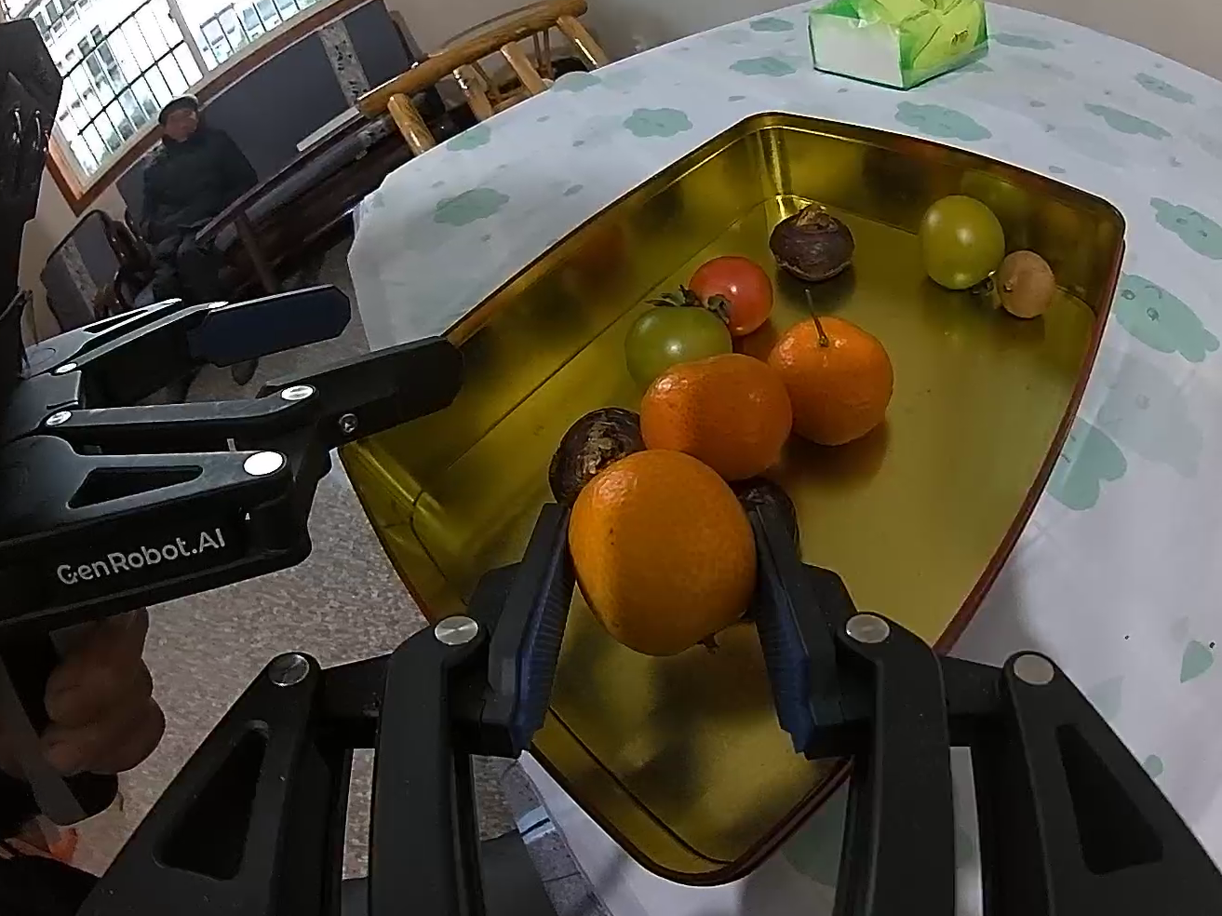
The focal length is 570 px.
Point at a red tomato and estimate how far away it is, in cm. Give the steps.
Location: (731, 277)
Opposite edges: (709, 260), (765, 320)
Apparent size = sqrt((765 - 709)^2 + (320 - 260)^2) = 82 px
Real size ≈ 3.0 cm
Depth = focal length * real size / apparent size = 570 * 3.0 / 82 = 20.9 cm
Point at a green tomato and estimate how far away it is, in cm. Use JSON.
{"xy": [959, 231], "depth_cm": 18.9}
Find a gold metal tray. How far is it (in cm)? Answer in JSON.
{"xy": [674, 752], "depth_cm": 12.6}
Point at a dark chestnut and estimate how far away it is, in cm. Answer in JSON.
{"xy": [809, 244], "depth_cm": 21.9}
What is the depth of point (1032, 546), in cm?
13.5
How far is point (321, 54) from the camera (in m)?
1.824
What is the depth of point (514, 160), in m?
0.414
